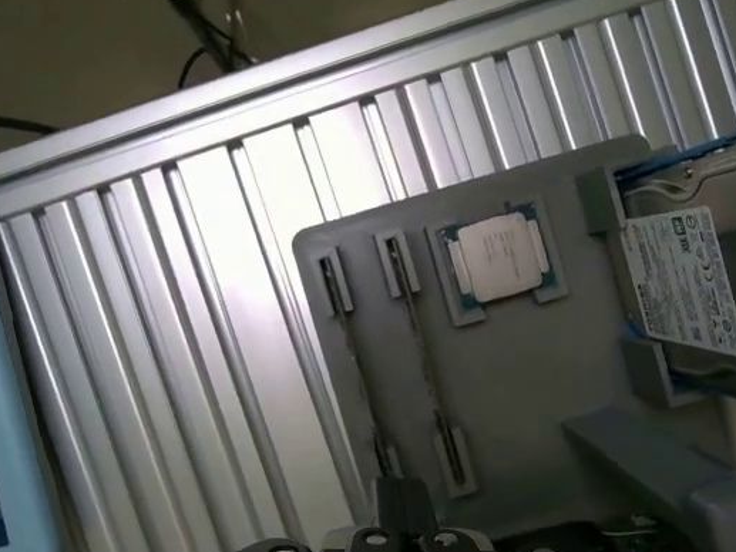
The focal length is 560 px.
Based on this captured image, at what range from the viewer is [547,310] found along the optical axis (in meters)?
0.314

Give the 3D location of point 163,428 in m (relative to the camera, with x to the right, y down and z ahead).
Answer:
(-0.119, 0.089, 0.319)

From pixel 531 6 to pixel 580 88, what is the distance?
0.055 metres

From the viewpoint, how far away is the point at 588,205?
0.305 m

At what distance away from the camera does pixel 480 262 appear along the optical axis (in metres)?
0.300

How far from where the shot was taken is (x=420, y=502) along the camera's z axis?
134 millimetres

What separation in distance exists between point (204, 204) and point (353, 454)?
16.6 centimetres

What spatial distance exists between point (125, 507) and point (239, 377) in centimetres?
10.0

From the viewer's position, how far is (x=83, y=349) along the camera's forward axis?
0.320 m

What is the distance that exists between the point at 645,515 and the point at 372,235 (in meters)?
0.205

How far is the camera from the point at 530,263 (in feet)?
0.988

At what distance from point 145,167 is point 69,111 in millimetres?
1059

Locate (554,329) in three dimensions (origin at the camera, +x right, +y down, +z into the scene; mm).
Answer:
(104, 30, 314)

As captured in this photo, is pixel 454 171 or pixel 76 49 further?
pixel 76 49

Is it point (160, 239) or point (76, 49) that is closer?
point (160, 239)

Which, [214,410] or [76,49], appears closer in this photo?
[214,410]

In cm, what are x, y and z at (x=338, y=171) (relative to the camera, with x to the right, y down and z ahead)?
(-1.7, -6.0, 32.1)

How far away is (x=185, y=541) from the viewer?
31.9 centimetres

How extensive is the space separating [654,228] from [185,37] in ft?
3.882

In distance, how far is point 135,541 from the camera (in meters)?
0.318

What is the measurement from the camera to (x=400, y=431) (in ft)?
1.022
